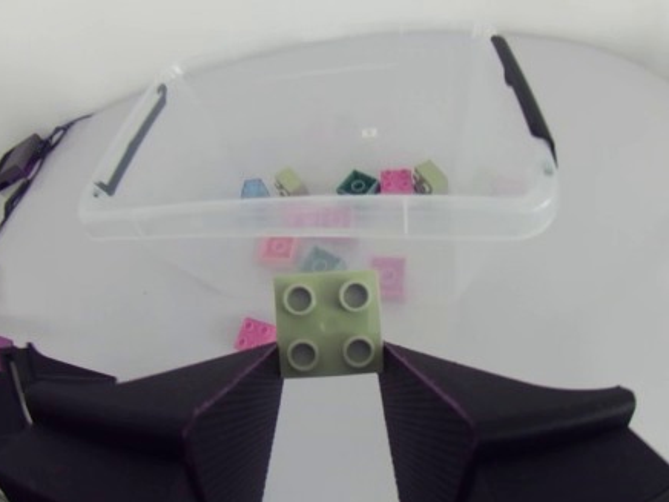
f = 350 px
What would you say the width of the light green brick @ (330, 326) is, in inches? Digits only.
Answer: 1.2
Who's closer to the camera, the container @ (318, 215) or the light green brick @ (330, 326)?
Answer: light green brick
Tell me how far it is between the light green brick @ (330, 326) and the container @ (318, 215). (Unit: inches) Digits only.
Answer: 2.4
